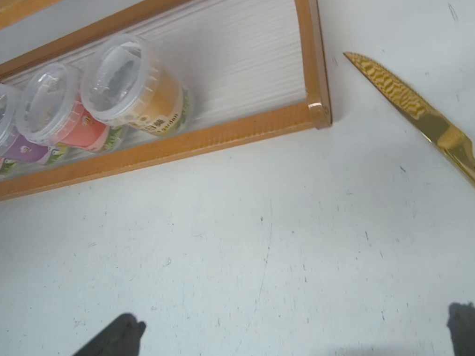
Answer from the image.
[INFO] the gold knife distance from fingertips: 180 millimeters.
